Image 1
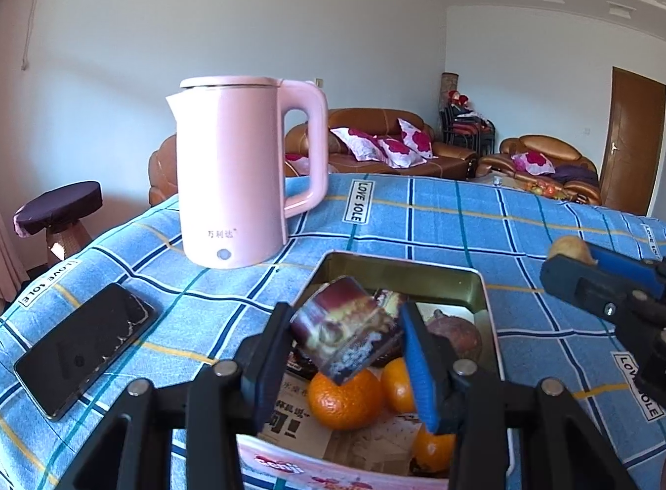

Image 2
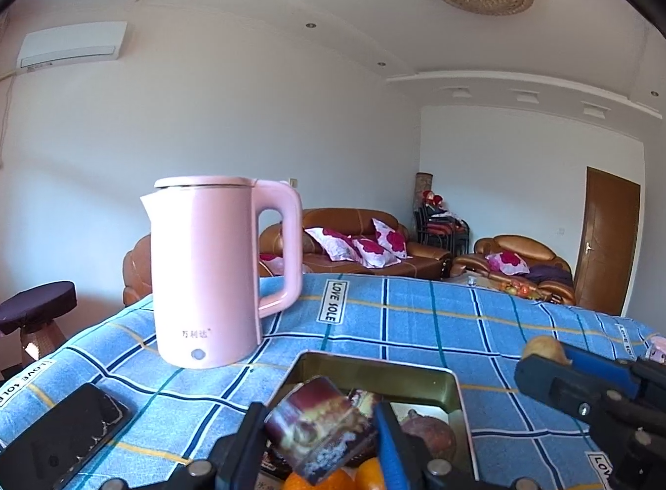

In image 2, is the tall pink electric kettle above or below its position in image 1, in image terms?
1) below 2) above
1)
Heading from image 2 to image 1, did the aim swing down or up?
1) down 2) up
1)
